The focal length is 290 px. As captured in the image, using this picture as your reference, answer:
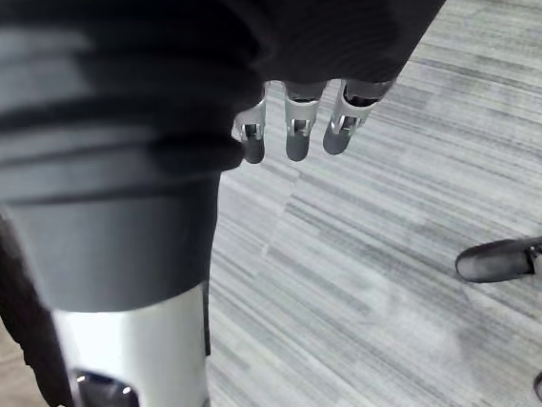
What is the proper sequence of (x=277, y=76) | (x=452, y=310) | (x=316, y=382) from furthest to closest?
(x=316, y=382) > (x=452, y=310) > (x=277, y=76)

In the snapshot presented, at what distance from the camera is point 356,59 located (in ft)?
0.285

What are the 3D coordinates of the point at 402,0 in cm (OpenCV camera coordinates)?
(3.2, -4.9, 7.2)

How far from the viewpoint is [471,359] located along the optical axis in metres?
0.519

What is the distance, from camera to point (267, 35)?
6.2 centimetres

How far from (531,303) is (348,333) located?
32.3cm

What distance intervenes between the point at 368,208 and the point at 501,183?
0.749 feet

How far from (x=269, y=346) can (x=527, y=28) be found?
82.7 centimetres

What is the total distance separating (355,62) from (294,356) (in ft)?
2.306

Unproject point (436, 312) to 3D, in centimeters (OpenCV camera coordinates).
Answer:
(31.5, 20.7, 54.5)

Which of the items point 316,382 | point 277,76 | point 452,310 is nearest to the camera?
point 277,76

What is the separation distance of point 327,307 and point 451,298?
24.0cm

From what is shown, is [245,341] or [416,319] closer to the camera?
[416,319]

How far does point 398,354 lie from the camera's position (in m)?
0.568

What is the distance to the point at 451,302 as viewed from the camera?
536 millimetres

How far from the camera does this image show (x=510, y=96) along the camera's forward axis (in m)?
0.523

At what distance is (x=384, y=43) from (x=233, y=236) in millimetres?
708

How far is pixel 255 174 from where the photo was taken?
0.740 meters

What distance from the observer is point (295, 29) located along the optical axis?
0.218ft

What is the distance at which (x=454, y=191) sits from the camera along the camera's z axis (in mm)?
547

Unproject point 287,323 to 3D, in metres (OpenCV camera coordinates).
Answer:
(0.038, 0.287, 0.677)

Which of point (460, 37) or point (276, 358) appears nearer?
point (460, 37)
